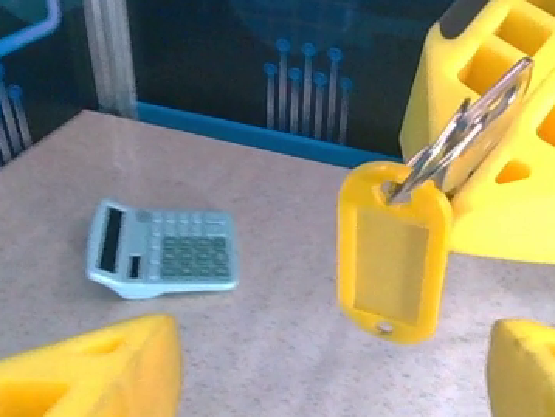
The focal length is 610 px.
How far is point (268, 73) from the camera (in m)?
0.85
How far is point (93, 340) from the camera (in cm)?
8.2
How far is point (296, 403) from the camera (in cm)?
49.6
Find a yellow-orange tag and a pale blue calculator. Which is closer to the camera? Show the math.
Yellow-orange tag: pixel (394, 251), depth: about 11.2 cm
Pale blue calculator: pixel (162, 247), depth: about 61.8 cm
Comparison: 11.2 < 61.8
Closer: yellow-orange tag
